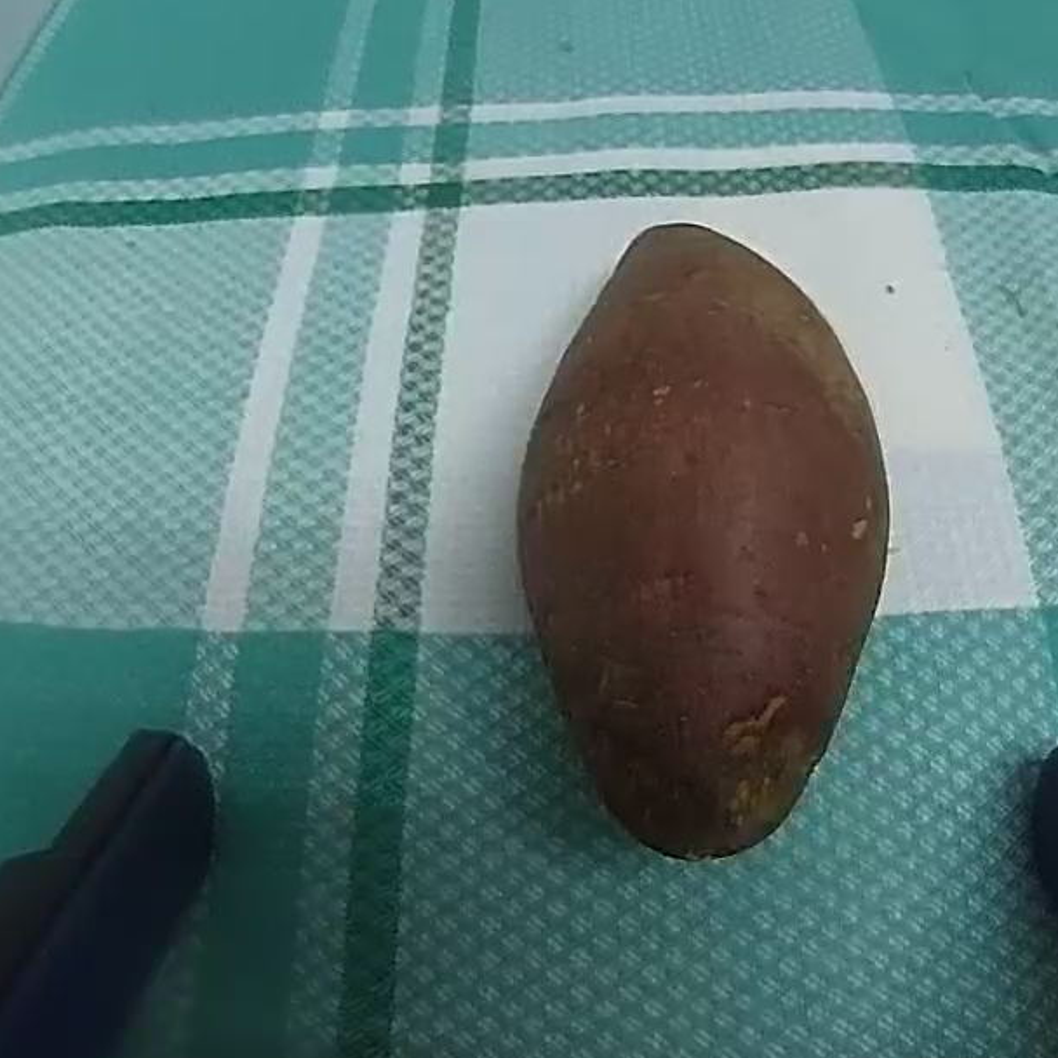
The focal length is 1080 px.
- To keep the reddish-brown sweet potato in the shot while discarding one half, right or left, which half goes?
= left
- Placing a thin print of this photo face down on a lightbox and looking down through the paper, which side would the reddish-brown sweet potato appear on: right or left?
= left
